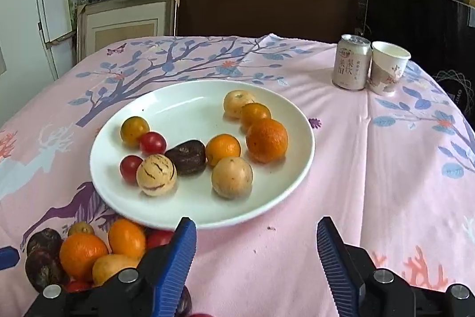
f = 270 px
- To slide the paper cup away from the orange at pixel 267,137, which way should I push it, right or left, from the camera's view?
- Right.
- With x set to the paper cup's center column, would img[:, x:] contain the orange at pixel 267,137's center?
- No.
